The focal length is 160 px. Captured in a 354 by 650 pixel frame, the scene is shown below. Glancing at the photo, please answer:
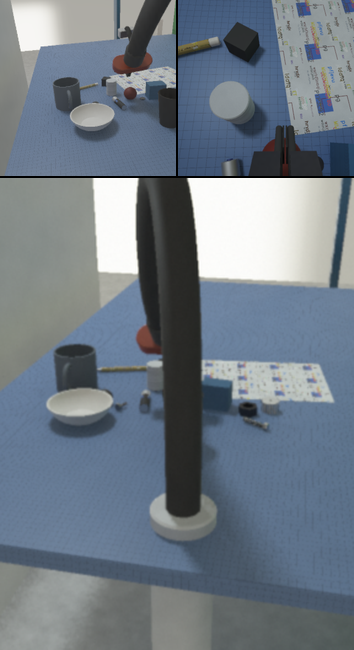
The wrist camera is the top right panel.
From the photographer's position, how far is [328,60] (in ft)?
0.723

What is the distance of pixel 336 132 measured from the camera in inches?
7.56

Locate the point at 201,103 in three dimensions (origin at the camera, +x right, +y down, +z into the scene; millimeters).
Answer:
(-77, 19, 209)

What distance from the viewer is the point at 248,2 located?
25.3cm

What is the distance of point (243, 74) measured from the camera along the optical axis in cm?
21.9

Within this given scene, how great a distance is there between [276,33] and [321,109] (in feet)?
0.404

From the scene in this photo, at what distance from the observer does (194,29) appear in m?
0.241

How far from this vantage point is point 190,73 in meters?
0.222

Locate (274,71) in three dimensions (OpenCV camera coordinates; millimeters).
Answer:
(11, -22, 219)

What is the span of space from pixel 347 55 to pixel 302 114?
0.350ft

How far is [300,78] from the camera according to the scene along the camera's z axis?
214mm

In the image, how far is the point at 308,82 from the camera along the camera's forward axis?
212 millimetres

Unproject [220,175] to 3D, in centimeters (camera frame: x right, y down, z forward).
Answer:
(-4.9, 9.5, 18.5)

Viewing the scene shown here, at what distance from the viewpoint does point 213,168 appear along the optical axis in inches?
7.37
